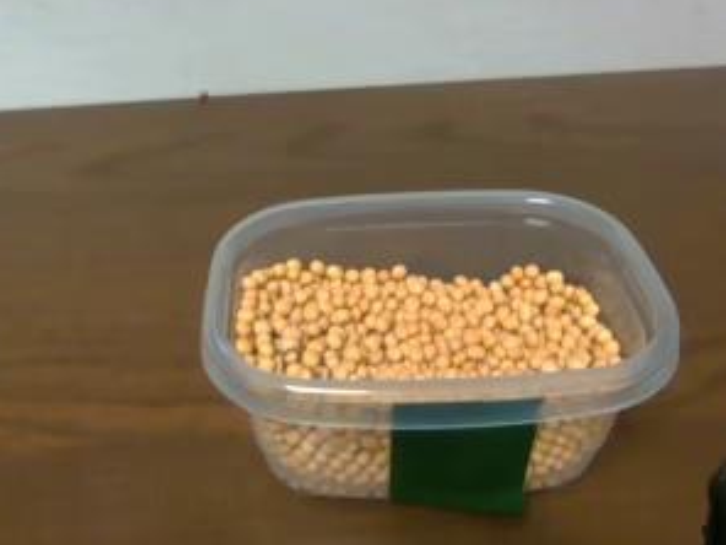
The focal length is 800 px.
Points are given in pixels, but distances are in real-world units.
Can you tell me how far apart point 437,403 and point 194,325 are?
17.6 centimetres

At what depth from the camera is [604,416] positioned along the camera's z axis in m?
0.27

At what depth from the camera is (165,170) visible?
1.673 ft

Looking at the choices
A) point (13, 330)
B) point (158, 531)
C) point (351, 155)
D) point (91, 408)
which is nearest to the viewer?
point (158, 531)

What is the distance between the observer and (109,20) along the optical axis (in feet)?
1.84

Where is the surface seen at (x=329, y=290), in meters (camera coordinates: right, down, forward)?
(-0.014, 0.007, 0.319)

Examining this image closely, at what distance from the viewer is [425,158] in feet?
1.71

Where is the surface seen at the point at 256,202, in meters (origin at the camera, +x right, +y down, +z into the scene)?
(-0.065, -0.042, 0.476)

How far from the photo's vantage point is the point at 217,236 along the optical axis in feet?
1.46

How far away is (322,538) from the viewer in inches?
11.23

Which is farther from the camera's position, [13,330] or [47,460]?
[13,330]

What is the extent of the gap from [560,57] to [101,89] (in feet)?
1.13

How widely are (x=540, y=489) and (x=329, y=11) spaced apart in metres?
0.39

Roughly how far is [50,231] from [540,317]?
0.949 feet

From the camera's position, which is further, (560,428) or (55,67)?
(55,67)

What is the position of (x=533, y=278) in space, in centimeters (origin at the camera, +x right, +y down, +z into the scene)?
(6.8, 0.3, 33.1)

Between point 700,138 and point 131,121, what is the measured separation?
1.274 ft

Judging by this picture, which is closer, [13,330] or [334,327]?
[334,327]

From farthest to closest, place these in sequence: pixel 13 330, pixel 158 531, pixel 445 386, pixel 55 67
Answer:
pixel 55 67
pixel 13 330
pixel 158 531
pixel 445 386

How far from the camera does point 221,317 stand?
0.897 ft

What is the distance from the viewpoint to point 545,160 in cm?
51.5

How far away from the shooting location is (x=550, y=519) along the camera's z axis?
11.60 inches

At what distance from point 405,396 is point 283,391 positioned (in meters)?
0.04
